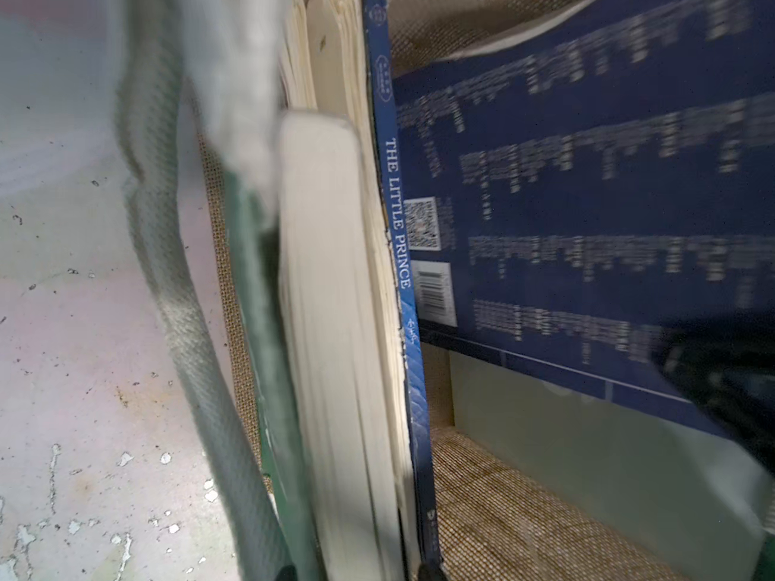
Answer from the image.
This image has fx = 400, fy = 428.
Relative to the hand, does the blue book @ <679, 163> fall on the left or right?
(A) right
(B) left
A

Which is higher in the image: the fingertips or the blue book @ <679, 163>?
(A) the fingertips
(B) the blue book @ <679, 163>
B

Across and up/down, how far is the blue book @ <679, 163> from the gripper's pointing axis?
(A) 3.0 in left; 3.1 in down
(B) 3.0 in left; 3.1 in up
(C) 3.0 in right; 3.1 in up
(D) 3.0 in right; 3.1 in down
C

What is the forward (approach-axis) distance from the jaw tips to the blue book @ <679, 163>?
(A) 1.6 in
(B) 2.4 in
A

